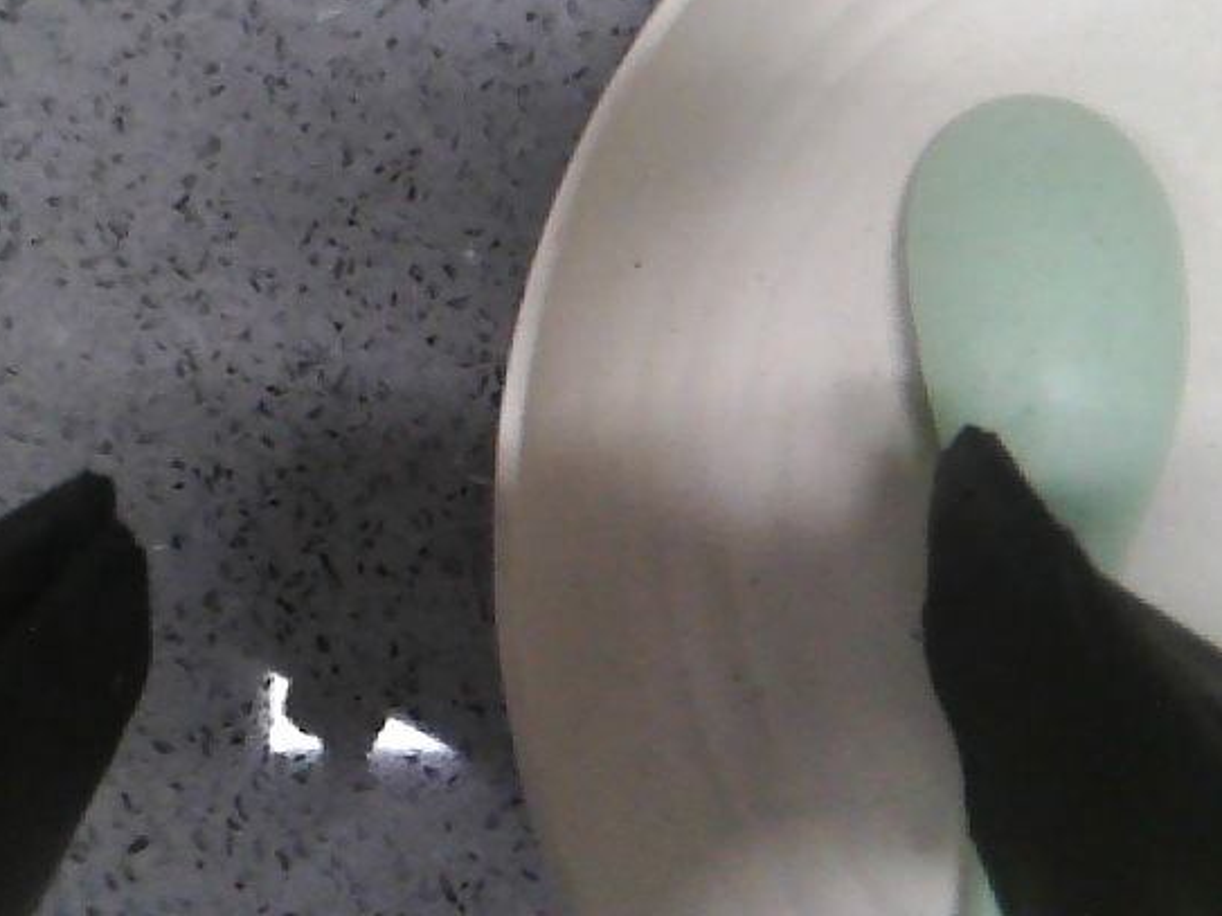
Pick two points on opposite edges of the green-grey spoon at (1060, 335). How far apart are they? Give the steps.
Actual size ≈ 3.7 cm
Edges: (912, 335), (1187, 335)
Size in the image = 1187 - 912 = 275 px
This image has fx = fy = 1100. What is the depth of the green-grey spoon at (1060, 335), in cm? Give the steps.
Depth = focal length * actual size / size in the image = 1100 * 3.7 / 275 = 14.8 cm
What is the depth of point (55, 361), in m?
0.17
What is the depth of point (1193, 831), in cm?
6.8
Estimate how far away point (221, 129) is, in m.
0.17
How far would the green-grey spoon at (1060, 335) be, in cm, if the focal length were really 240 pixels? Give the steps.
Depth = focal length * actual size / size in the image = 240 * 3.7 / 275 = 3.2 cm
